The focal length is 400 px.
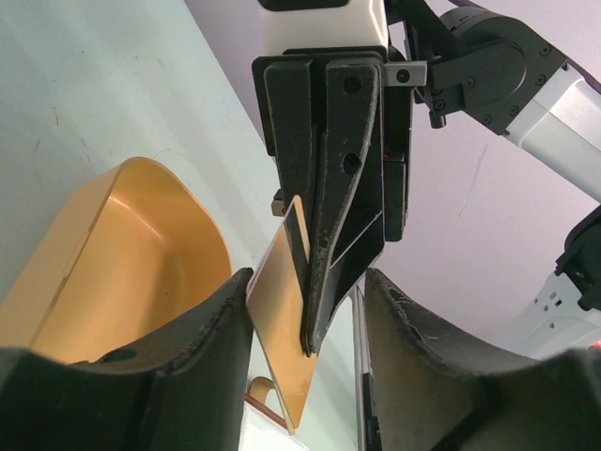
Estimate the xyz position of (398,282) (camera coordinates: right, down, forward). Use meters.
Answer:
(0.194, 0.112, 0.791)

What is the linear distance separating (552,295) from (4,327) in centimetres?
43.8

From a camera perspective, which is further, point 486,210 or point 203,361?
point 486,210

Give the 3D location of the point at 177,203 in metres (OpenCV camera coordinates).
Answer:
(-0.080, -0.014, 0.263)

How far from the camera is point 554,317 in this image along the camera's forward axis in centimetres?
38.5

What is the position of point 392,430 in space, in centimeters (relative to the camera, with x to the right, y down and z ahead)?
(2.2, 4.9, 9.5)

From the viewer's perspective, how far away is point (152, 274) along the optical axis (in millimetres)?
261

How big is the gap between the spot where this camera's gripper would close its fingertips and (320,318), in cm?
2.6

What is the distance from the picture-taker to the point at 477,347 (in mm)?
74

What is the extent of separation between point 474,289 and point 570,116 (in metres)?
0.594

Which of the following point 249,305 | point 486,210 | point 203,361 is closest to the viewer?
point 203,361

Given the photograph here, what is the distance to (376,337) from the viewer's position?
116 millimetres

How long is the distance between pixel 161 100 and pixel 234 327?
30.8cm

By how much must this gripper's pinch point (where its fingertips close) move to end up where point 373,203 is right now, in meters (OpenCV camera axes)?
(0.032, -0.029, 0.045)

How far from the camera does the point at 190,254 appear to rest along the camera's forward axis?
282 millimetres

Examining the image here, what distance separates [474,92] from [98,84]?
250 mm

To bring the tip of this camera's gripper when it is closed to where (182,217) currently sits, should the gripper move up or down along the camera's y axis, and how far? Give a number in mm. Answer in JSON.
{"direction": "up", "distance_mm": 23}

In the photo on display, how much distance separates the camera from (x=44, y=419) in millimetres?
39

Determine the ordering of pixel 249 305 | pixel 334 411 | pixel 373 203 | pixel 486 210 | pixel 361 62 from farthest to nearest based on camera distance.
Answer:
pixel 486 210
pixel 334 411
pixel 373 203
pixel 361 62
pixel 249 305

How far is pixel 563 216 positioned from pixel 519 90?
559 millimetres

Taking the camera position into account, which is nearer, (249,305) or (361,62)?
(249,305)

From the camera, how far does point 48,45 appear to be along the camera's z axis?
254mm

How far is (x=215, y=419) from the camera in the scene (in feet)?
0.287

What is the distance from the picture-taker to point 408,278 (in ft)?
2.578

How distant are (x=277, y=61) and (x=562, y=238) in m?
0.733

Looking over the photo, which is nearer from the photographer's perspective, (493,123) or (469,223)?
(493,123)

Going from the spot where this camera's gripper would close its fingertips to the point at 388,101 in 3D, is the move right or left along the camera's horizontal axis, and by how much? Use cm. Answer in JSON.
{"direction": "right", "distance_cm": 3.8}
